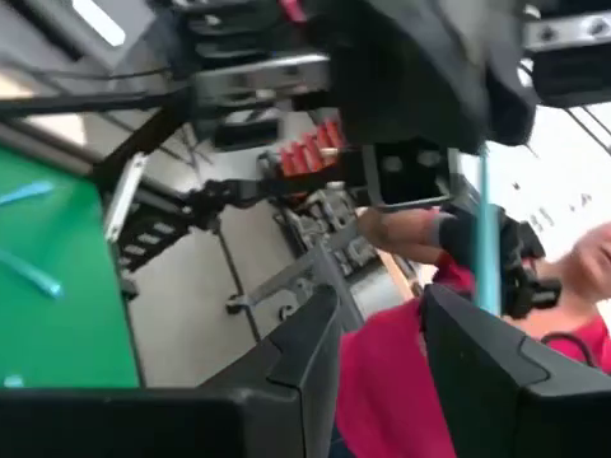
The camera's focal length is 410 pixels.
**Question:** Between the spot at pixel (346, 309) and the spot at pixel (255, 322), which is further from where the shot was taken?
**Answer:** the spot at pixel (255, 322)

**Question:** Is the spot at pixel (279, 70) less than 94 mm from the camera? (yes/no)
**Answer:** no

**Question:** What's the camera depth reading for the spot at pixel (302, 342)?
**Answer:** roughly 72 mm

